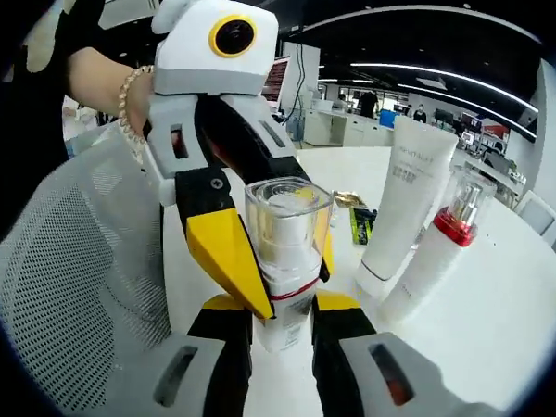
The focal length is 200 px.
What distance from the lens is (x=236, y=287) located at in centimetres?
6.8

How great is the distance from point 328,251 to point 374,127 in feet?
9.371

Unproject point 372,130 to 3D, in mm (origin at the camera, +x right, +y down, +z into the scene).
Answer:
(1337, -1115, 2403)

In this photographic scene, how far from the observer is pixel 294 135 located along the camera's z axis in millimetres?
4092

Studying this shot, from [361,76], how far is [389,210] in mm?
6377

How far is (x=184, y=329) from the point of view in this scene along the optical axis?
0.153 m

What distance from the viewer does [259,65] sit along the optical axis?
0.100 metres

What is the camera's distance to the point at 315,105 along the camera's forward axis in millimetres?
3457

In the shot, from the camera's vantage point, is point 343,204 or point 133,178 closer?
point 133,178

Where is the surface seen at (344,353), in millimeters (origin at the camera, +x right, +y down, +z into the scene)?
(22, 49, 50)

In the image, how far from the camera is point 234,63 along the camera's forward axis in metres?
0.090

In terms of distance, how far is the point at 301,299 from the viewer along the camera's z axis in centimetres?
8.5

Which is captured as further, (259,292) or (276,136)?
(276,136)

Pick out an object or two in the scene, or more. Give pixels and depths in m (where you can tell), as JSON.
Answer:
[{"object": "green sachet", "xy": [364, 225], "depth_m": 0.313}, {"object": "red band", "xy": [296, 293]}, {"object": "gold sachet", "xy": [346, 200], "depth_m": 0.390}, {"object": "red-collared pump bottle", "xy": [443, 252], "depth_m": 0.103}, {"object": "grey mesh chair", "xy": [72, 279]}, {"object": "white tube", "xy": [401, 215], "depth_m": 0.145}]

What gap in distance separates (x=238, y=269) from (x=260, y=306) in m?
0.017

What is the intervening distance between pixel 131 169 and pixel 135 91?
23.1cm

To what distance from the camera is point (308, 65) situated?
3.927 m

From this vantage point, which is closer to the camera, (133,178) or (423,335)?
(423,335)
